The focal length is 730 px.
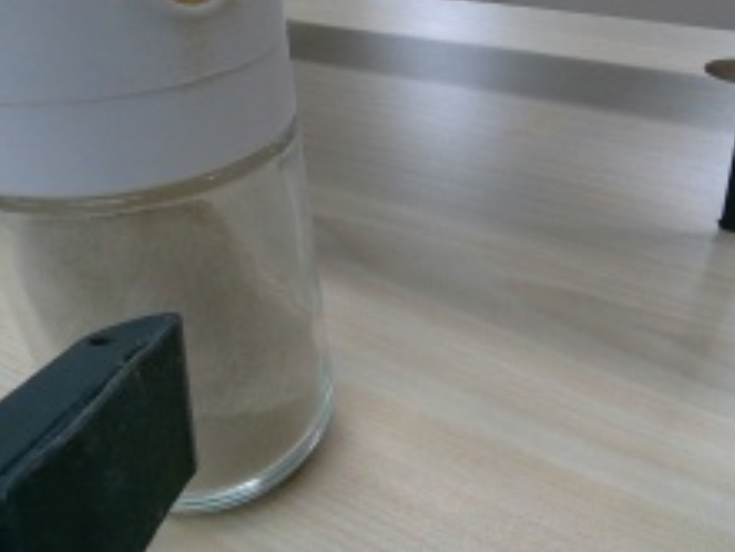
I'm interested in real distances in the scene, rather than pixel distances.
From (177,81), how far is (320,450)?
9.4 centimetres

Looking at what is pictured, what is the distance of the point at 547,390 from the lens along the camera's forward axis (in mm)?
186

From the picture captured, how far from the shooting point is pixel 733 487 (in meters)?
0.155

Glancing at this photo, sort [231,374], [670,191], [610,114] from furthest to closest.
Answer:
[610,114], [670,191], [231,374]

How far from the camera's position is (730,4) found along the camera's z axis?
4.121 feet

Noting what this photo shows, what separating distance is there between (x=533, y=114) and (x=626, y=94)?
0.180 feet

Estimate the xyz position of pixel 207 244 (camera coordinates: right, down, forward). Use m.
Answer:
(-0.029, -0.006, 0.135)

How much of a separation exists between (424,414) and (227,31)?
0.341ft

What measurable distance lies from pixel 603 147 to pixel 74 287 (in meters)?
0.238

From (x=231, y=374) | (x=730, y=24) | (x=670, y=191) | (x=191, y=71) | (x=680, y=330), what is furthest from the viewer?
(x=730, y=24)

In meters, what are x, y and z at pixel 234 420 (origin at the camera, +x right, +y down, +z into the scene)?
(-0.027, 0.030, 0.153)

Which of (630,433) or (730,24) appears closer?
(630,433)

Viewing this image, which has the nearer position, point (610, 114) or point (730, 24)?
point (610, 114)

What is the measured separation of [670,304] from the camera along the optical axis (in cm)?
21.2

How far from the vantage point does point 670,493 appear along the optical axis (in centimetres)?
15.6

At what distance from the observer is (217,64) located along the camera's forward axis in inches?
4.84

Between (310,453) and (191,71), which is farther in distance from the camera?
(310,453)

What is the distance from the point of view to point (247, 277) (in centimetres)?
14.3

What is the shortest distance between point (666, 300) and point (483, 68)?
0.743 feet

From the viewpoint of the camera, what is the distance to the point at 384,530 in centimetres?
15.6

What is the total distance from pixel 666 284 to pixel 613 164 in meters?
0.087

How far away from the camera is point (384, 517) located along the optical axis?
15.8cm

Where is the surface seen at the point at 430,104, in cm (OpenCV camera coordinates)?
(3.2, -8.5, 36.1)
